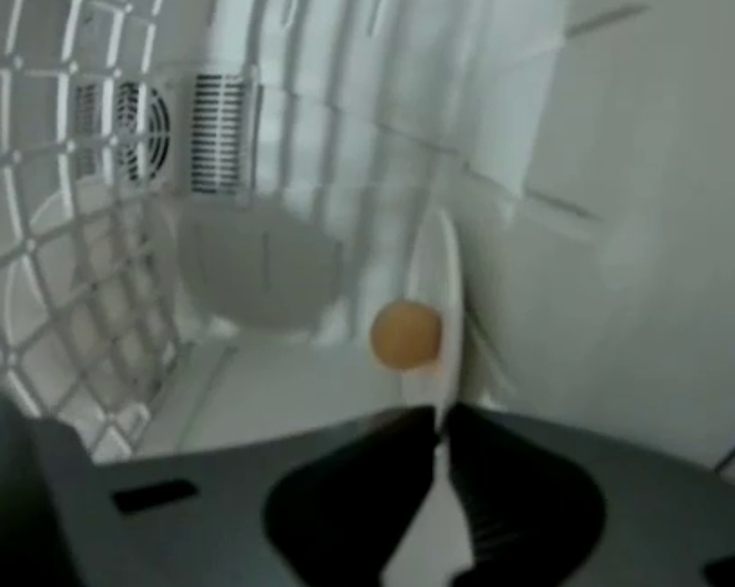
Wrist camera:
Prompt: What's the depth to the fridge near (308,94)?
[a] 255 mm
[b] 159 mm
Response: b

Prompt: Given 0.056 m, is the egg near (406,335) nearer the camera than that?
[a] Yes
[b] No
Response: b

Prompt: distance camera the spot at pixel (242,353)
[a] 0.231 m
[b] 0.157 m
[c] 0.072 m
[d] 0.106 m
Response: a

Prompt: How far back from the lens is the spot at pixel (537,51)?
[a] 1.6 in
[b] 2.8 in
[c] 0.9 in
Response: b

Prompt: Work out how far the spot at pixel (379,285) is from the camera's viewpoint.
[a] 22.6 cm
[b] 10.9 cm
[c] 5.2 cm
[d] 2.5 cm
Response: a

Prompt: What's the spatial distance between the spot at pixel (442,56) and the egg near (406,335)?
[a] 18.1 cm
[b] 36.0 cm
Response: a

